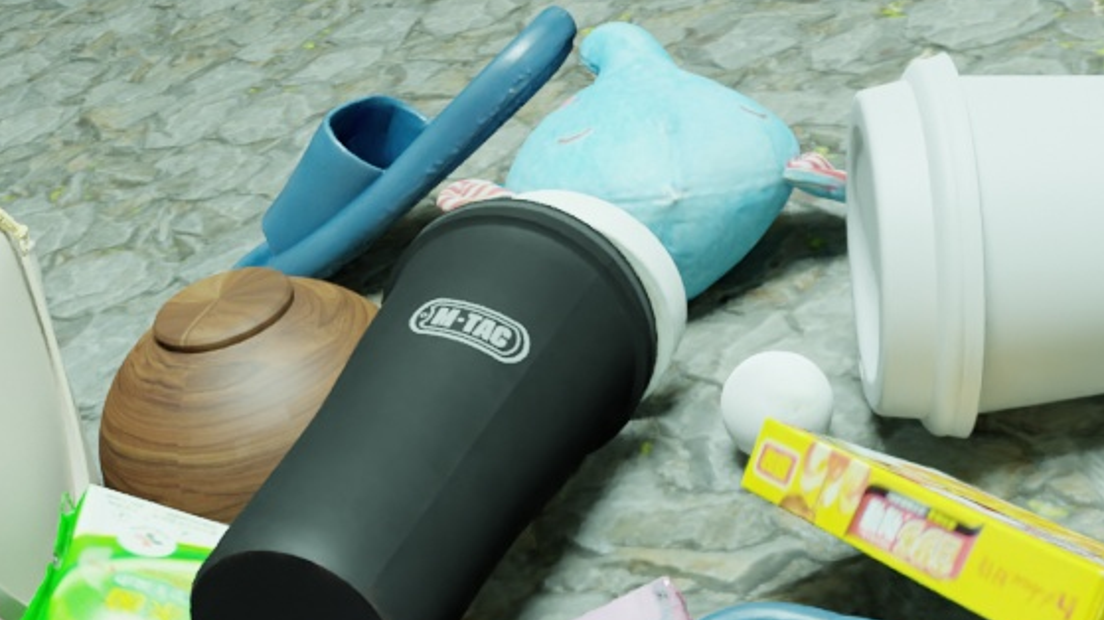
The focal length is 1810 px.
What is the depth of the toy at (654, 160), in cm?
80.1
